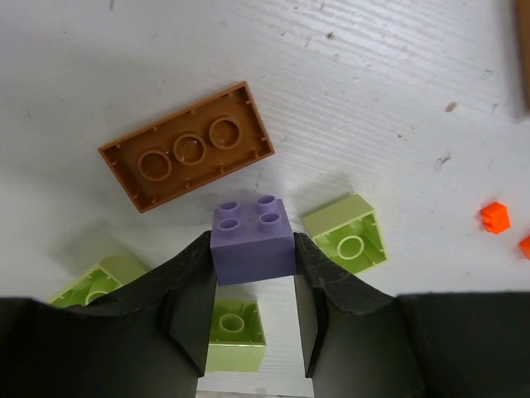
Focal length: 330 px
Which direction would be a mistaken instruction for sliding from the lilac brick at (x=252, y=240) over to the lime green brick at (x=343, y=228) in this image, left or right?
A) left
B) right
A
If a robot used the lilac brick at (x=252, y=240)'s position as its estimate of where the lime green brick at (x=343, y=228) is, which way would that estimate be off in the image, left or right?
A) left
B) right
A
